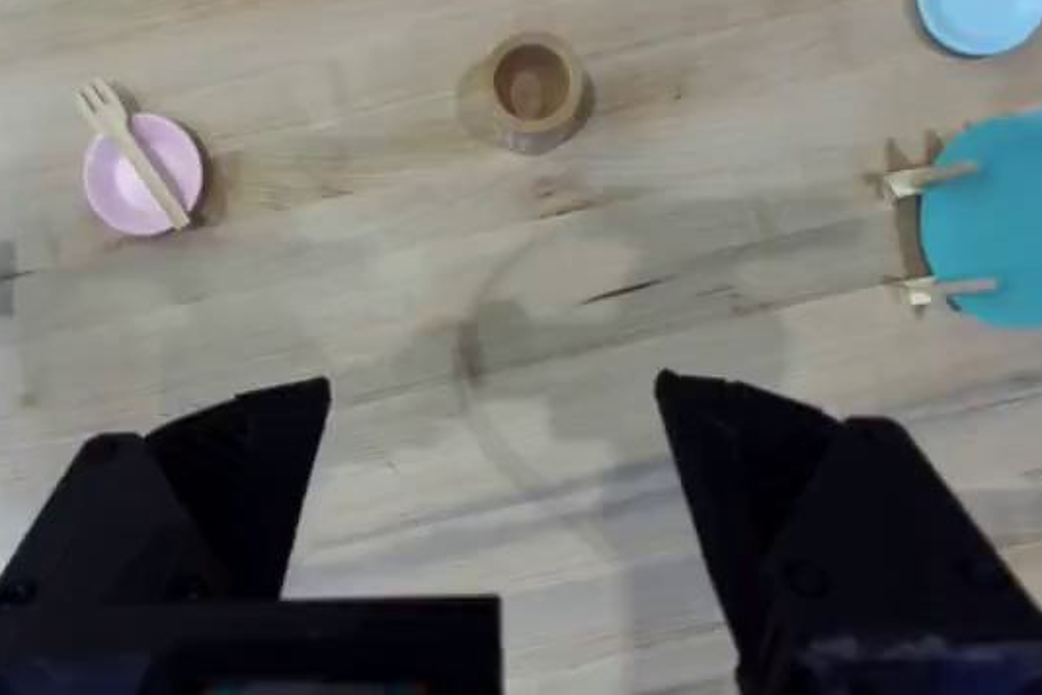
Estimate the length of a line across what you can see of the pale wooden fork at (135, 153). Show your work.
Real size ≈ 11.8 cm
Edges: (85, 85), (188, 223)
Size in the image = √((188 - 85)² + (223 - 85)²) = 172 px
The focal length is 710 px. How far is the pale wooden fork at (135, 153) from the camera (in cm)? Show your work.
Distance from the camera = focal length × real size / size in the image = 710 × 11.8 / 172 = 48.7 cm
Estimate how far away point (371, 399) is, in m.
0.473
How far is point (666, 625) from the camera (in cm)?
46.7
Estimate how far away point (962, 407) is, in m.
0.455
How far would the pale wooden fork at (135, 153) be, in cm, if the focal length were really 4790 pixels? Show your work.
Distance from the camera = focal length × real size / size in the image = 4790 × 11.8 / 172 = 328.6 cm
